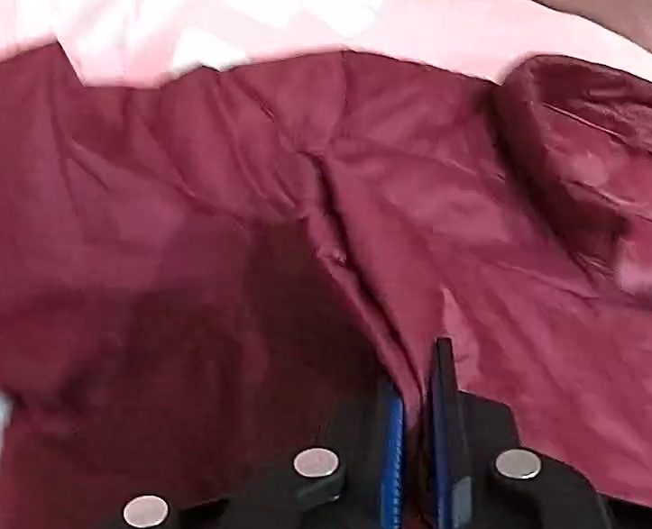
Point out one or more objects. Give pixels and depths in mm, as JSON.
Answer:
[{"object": "large maroon quilted jacket", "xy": [203, 221], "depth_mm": 233}]

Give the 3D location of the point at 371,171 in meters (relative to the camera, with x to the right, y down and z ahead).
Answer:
(0.022, -0.045, 0.265)

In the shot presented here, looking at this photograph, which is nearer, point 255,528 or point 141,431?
point 255,528

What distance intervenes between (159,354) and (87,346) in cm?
2.8

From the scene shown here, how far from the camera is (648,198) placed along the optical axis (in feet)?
1.026

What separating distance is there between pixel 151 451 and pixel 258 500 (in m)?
0.126

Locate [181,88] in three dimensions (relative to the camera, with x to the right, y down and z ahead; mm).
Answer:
(-76, -87, 268)

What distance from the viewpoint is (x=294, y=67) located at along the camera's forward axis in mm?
287

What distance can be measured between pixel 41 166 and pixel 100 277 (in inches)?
2.20

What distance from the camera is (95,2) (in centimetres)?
27.5

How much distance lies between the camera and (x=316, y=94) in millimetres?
279

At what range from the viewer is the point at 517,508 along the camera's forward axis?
0.072m

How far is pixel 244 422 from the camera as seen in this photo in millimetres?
191

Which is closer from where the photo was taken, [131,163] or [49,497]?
[49,497]

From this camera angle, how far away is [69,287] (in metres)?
0.200

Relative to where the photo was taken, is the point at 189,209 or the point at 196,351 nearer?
the point at 196,351

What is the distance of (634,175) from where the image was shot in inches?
12.50

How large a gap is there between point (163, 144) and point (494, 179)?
0.170 meters
